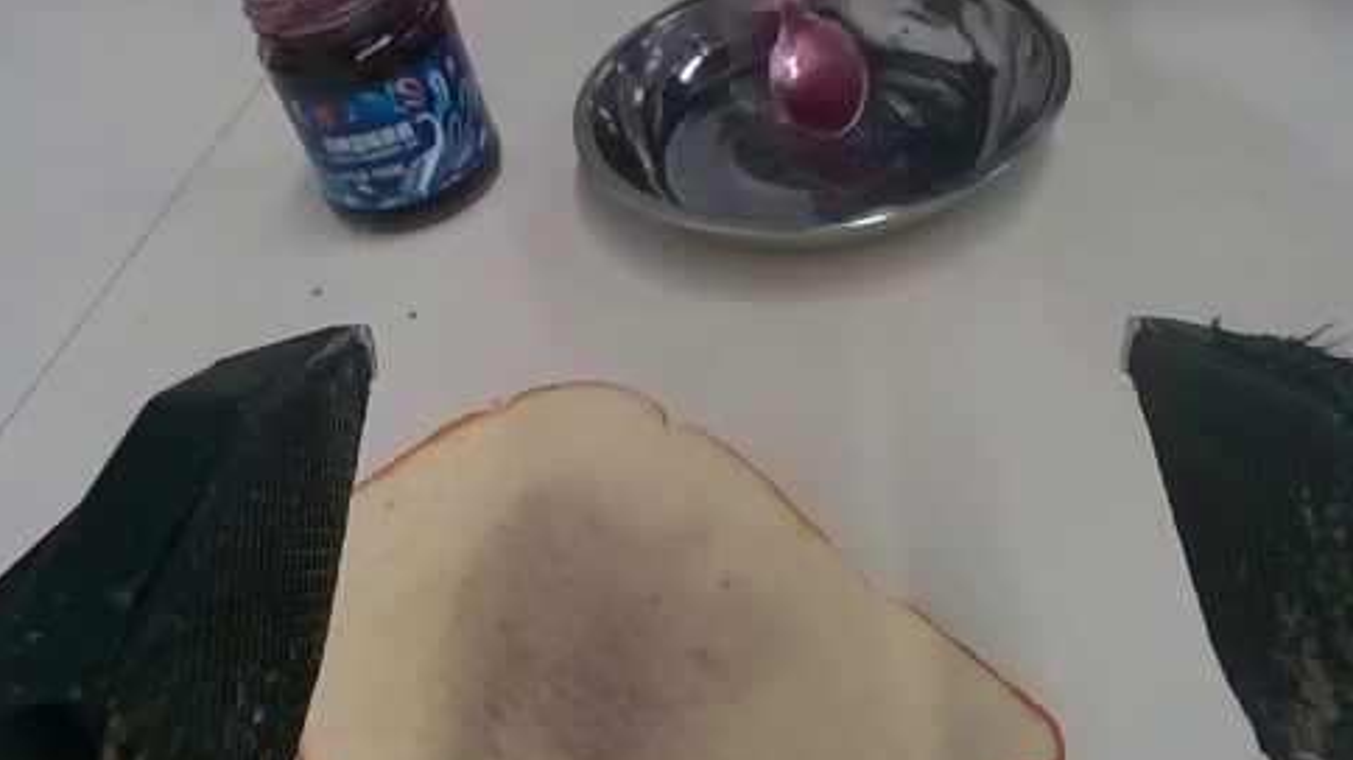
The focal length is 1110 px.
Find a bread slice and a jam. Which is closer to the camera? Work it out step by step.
Bread slice: pixel (616, 702), depth ≈ 19.7 cm
Jam: pixel (348, 6), depth ≈ 29.7 cm
Comparison: 19.7 < 29.7
Closer to the camera: bread slice
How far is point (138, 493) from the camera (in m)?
0.07
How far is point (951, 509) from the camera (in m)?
0.23
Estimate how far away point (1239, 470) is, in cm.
8.3
